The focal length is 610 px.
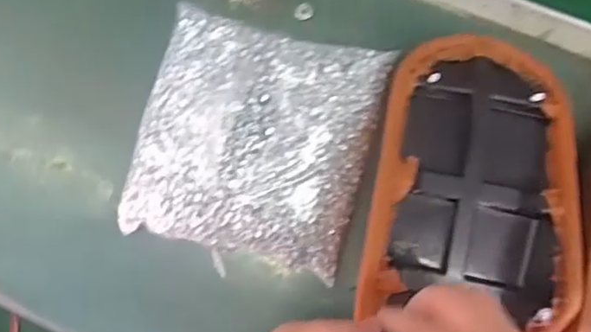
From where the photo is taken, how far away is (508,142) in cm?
62.0

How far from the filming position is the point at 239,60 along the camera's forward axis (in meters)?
0.64

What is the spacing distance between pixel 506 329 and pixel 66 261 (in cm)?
48.3

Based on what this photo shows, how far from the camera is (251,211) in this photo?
0.61 meters

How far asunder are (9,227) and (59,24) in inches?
9.56

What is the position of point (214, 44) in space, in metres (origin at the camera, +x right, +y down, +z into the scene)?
(-0.088, -0.130, 0.641)

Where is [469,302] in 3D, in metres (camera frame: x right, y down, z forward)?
(0.114, 0.089, 0.412)

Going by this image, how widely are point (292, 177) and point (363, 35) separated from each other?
7.55 inches

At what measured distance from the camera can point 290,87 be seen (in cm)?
63.1

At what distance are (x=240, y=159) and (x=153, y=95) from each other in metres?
0.12

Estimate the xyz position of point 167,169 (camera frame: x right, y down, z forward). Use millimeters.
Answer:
(-133, 4, 618)

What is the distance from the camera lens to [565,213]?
0.56m

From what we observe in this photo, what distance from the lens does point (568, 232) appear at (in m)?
0.55

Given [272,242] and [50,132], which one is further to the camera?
[50,132]

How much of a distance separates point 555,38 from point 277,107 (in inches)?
12.51

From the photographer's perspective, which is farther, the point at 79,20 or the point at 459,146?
the point at 79,20

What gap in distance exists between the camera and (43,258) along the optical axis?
675mm

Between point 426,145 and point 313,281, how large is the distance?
185 millimetres

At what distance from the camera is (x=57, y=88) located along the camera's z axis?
0.69 meters

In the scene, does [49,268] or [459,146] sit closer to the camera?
[459,146]

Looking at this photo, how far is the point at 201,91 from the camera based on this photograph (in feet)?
2.06
